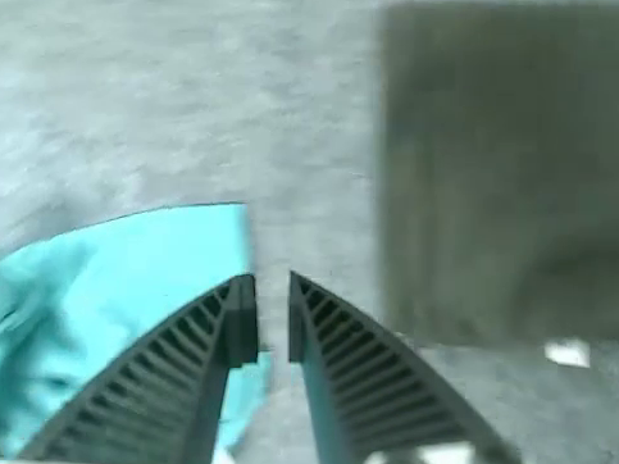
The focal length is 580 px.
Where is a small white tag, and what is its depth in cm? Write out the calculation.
Location: (570, 353)
Endpoints: (545, 353), (588, 353)
Apparent span = 588 - 545 = 43 px
Physical span ~ 2.0 cm
Distance from the camera = focal length * physical span / apparent span = 580 * 2.0 / 43 = 27.0 cm
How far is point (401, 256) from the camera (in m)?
0.287
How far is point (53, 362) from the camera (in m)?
0.272
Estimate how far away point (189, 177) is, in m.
0.300
